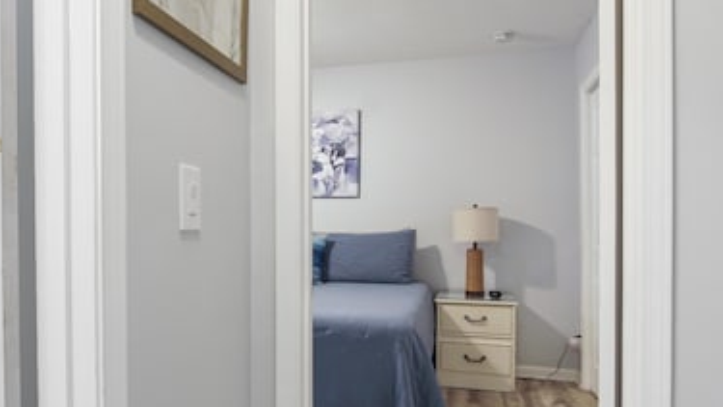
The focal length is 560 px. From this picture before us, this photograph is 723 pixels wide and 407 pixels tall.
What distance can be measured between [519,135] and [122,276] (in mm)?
4053

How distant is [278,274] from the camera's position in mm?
1298

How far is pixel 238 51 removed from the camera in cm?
117

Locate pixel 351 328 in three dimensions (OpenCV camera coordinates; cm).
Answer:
(-5, 56, 249)

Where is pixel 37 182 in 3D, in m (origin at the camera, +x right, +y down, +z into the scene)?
(-0.44, -0.03, 0.71)

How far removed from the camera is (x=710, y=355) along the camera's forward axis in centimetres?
122

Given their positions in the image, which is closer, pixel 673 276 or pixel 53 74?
pixel 53 74

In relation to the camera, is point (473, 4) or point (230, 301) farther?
point (473, 4)

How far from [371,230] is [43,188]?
3.99m

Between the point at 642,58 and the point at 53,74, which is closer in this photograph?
the point at 53,74

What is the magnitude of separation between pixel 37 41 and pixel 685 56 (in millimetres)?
1204

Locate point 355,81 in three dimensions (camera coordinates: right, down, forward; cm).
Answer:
(-8, -98, 470)

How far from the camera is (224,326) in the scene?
43.7 inches

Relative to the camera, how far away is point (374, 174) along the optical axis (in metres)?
4.65

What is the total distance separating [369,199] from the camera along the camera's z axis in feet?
15.3

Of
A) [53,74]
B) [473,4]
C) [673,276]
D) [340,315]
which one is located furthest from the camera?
[473,4]

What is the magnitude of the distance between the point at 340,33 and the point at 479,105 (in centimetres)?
127

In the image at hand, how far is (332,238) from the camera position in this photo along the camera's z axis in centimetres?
437

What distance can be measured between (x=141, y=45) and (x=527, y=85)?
4.01m

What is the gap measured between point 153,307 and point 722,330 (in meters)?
1.10

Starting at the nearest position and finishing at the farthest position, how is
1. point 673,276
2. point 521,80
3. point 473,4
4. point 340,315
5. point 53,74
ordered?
point 53,74 < point 673,276 < point 340,315 < point 473,4 < point 521,80

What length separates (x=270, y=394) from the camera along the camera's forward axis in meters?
1.27

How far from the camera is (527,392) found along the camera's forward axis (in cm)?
396
